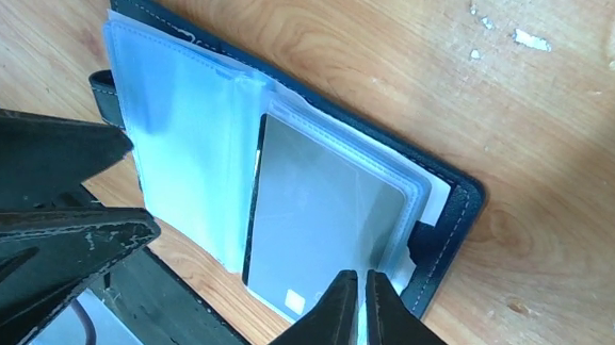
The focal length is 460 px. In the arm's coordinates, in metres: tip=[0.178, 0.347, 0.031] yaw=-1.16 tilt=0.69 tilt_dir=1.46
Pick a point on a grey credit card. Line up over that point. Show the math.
Grey credit card: at (326, 206)
Where the gripper would land: (376, 252)
Error right in the picture ≈ -0.012 m
Error up in the picture ≈ 0.020 m
Picture right, in the arm's axes = (cos(yaw), sin(yaw)) = (cos(-1.16), sin(-1.16)) = (0.399, -0.917)
Picture up, in the arm's axes = (-sin(yaw), cos(yaw)) = (0.917, 0.399)
Move = error right * picture right + error up * picture up = -0.012 * (0.399, -0.917) + 0.020 * (0.917, 0.399) = (0.014, 0.019) m
Goal = tip + move = (0.178, 0.347) + (0.014, 0.019) = (0.192, 0.366) m
Distance to move = sqrt(0.014^2 + 0.019^2) = 0.024 m
Already lined up (within 0.02 m)? 0.024 >= 0.02, so no
